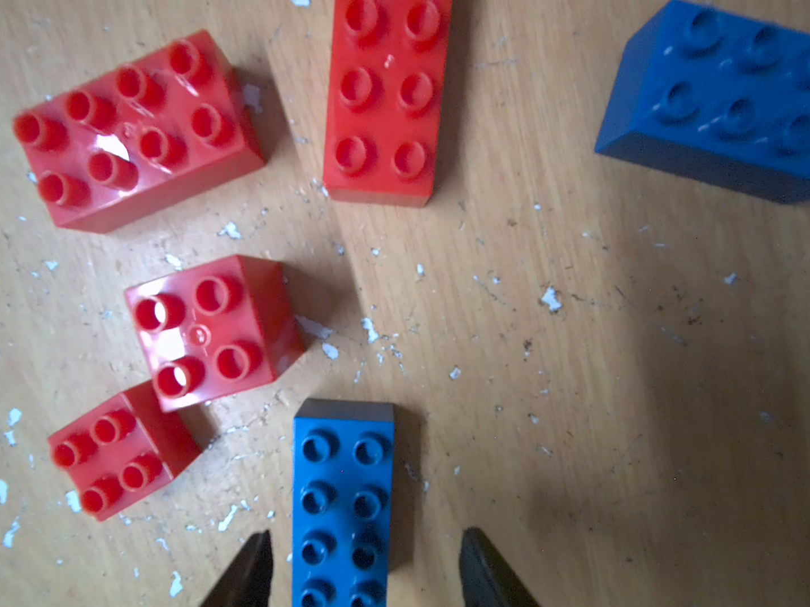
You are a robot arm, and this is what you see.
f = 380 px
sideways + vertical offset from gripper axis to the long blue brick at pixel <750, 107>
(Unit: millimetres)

Right 99 millimetres, up 93 millimetres

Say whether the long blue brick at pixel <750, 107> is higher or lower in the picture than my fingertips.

Higher

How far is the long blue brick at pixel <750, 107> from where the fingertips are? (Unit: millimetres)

Approximately 144 millimetres

